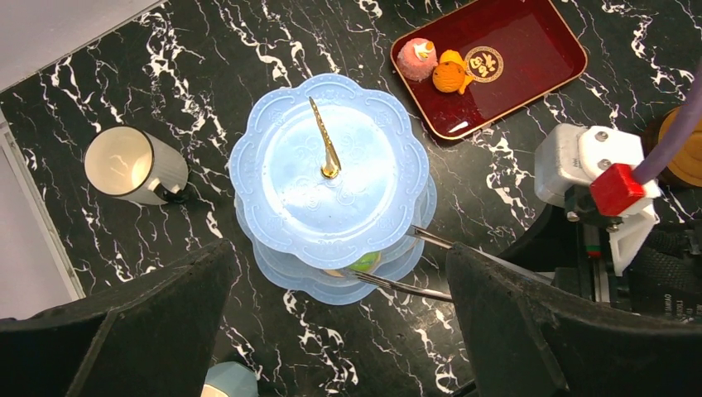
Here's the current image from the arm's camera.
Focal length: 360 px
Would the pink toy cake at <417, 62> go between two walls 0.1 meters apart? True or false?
True.
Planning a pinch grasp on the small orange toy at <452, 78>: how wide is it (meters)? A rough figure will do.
0.05 meters.
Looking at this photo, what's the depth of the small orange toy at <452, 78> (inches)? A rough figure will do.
19 inches.
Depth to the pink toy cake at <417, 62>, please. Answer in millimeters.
486 millimeters.
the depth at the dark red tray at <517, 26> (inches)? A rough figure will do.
20 inches.
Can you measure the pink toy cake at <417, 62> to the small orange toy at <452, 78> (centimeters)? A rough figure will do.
5 centimeters.
